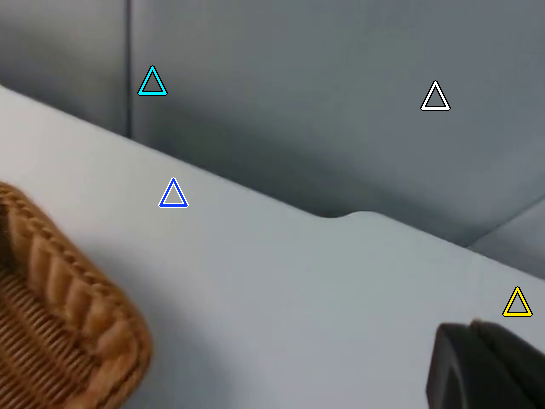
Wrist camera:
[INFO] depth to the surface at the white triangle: 41 cm
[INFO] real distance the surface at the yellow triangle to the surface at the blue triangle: 37 cm
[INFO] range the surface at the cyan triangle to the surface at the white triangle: 26 cm
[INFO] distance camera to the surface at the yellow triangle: 54 cm
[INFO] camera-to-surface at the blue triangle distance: 50 cm
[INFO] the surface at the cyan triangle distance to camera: 49 cm
